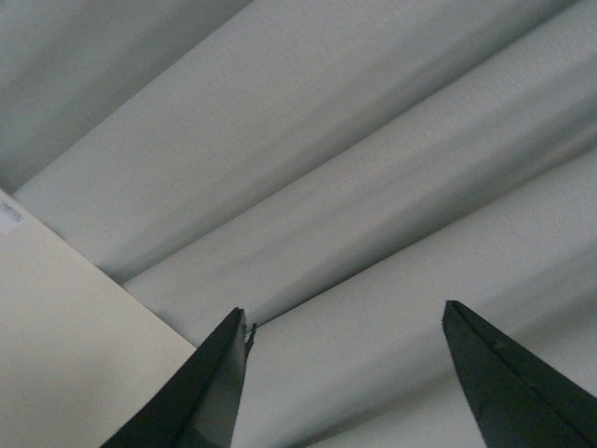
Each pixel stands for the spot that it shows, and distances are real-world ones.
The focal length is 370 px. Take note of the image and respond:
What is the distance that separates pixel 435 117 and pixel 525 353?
0.621 feet

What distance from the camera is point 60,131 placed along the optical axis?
0.250m

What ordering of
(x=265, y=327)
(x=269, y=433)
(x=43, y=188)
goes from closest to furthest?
(x=43, y=188) → (x=265, y=327) → (x=269, y=433)

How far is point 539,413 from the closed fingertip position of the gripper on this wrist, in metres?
0.051

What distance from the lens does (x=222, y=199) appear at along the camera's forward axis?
26.1 centimetres

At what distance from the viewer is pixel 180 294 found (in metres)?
0.305

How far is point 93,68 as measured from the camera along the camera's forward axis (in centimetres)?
22.9

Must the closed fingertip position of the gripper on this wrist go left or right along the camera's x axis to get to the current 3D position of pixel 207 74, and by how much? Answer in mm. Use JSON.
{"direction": "left", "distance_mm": 61}

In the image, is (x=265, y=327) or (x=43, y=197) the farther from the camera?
(x=265, y=327)

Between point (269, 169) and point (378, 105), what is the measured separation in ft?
0.266

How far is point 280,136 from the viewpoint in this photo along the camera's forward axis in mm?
236

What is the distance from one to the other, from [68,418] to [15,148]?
182mm

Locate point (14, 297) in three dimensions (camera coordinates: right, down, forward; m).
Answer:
(-0.170, 0.041, 0.220)

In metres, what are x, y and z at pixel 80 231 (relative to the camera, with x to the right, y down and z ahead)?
(-0.160, 0.002, 0.271)

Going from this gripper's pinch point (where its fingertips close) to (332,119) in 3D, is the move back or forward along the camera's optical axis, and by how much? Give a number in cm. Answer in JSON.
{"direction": "forward", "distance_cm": 13.3}

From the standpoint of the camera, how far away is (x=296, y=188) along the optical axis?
10.01 inches

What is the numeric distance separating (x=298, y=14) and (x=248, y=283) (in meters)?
0.192

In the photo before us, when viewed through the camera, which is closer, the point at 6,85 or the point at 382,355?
the point at 6,85

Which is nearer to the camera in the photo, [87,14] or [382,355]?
[87,14]

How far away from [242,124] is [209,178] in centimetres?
4.4

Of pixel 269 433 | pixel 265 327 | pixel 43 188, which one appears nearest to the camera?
pixel 43 188

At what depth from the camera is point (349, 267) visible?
0.962 feet

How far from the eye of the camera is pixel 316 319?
0.309 meters

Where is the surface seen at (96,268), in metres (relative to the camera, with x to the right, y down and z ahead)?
(-0.156, 0.031, 0.284)

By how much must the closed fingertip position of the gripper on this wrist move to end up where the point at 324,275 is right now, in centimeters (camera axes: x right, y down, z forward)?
(1.2, 1.5, 19.7)

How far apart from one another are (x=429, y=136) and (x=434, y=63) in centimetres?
4.4

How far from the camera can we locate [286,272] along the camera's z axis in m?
0.294
